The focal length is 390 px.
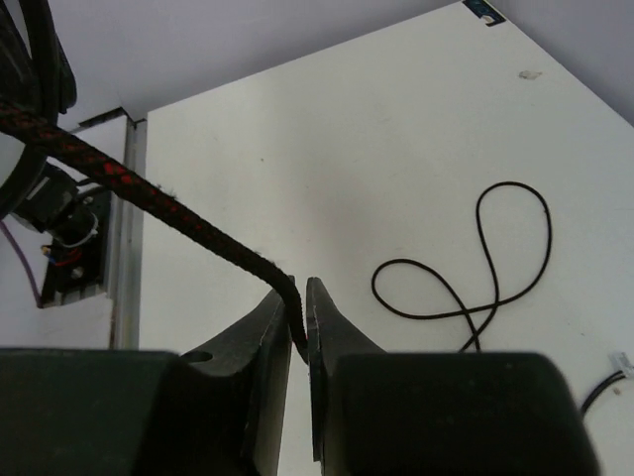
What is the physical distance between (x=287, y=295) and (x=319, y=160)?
19.73 inches

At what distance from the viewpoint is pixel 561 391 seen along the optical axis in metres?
0.033

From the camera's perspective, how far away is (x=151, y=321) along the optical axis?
19.90 inches

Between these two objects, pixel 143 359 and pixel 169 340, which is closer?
pixel 143 359

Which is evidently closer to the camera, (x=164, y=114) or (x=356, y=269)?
(x=356, y=269)

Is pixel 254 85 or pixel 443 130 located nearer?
pixel 443 130

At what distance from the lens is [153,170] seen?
2.222 ft

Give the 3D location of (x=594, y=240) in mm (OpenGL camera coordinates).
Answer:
(313, 4, -433)

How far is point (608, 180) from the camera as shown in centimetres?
46.9

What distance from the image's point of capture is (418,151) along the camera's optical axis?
56.4 centimetres

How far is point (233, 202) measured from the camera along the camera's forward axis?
590 mm

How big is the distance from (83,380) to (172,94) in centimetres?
87.7

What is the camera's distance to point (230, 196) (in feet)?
1.966

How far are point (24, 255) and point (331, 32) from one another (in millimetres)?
692

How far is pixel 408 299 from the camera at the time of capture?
445 mm

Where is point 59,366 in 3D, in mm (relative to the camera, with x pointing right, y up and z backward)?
(-22, -11, -33)

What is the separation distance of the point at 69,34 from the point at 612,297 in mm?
892
